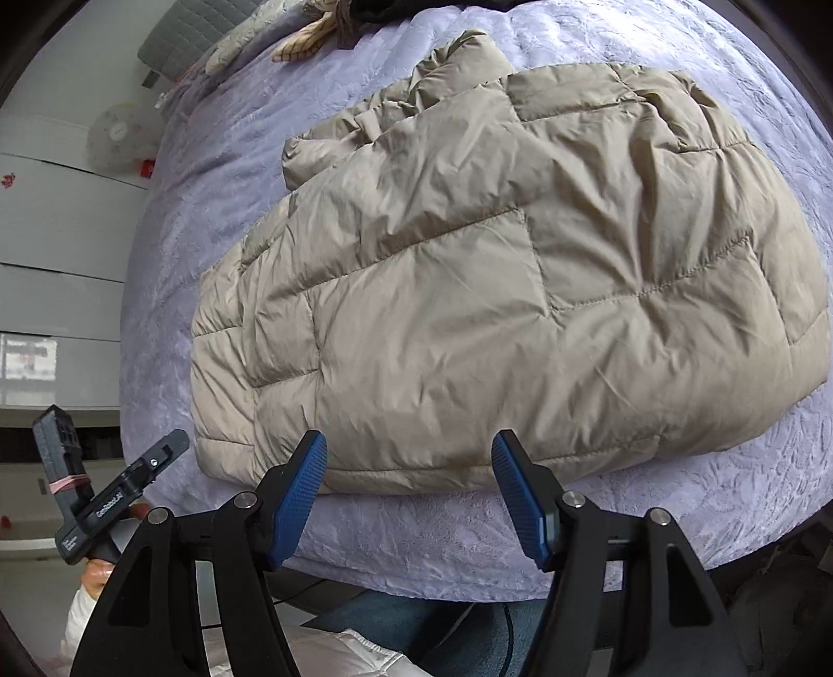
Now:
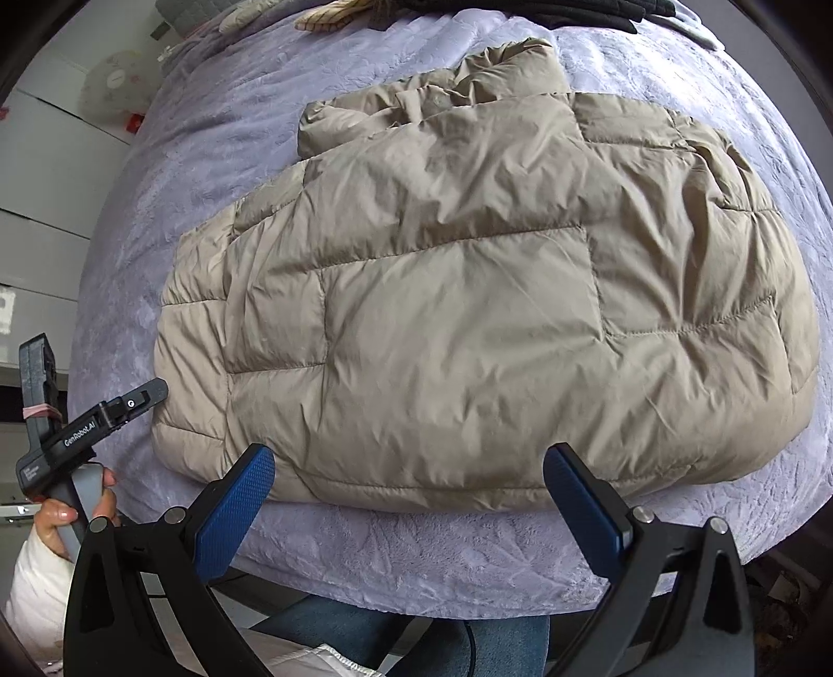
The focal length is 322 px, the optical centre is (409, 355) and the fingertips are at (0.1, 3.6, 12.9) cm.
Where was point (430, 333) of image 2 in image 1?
[387, 332]
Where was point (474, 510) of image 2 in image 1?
[453, 488]
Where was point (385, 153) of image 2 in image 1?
[342, 180]
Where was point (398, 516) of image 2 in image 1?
[400, 499]
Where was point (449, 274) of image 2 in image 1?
[402, 278]
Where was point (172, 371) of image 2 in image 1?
[207, 392]
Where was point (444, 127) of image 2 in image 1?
[391, 143]
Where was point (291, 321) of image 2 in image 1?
[289, 337]
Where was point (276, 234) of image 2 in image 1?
[270, 265]
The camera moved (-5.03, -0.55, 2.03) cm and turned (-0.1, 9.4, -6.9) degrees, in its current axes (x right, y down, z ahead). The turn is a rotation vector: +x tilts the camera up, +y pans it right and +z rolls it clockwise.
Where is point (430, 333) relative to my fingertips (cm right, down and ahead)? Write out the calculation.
Match in image 1: (387, 332)
Lens distortion: small
Corrected for the turn = (387, 332) rotated by (0.1, -9.4, 6.9) degrees = (336, 325)
Disparity in x = 336 - 430 = -94 px
Pixels from centre = 336 - 409 = -73 px
Depth = (focal length * move right - pixels from centre * move ahead) / disparity = (322 * (-5.03) - (-73) * 2.03) / (-94) = (-1619.66 - (-148.19)) / (-94) = -1471.47 / (-94) = 15.7 cm
Right of the camera = (x - centre x) * depth / focal length = (430 - 409) * 15.7 / 322 = 1.0 cm
Down from the camera = (y - centre y) * depth / focal length = (333 - 355) * 15.7 / 322 = -1.1 cm
Offset = (right, down, depth) - fingertips = (1.0, -1.1, 15.7) - (0.1, 3.6, 12.9) = (0.9, -4.7, 2.8) cm
Between the fingers? no
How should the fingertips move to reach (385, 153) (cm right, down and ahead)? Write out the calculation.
Match in image 1: (342, 180)
Lens distortion: significant, but it mostly cancels in the depth
Corrected for the turn = (342, 180) rotated by (0.1, -9.4, 6.9) degrees = (308, 161)
Disparity in x = 308 - 385 = -77 px
Pixels from centre = 308 - 409 = -101 px
Depth = (focal length * move right - pixels from centre * move ahead) / disparity = (322 * (-5.03) - (-101) * 2.03) / (-77) = (-1619.66 - (-205.03)) / (-77) = -1414.63 / (-77) = 18.4 cm
Right of the camera ≈ -1.6 cm
Down from the camera ≈ -13.5 cm
Offset = (right, down, depth) - fingertips = (-1.6, -13.5, 18.4) - (0.1, 3.6, 12.9) = (-1.7, -17.1, 5.5) cm
Between the fingers? no
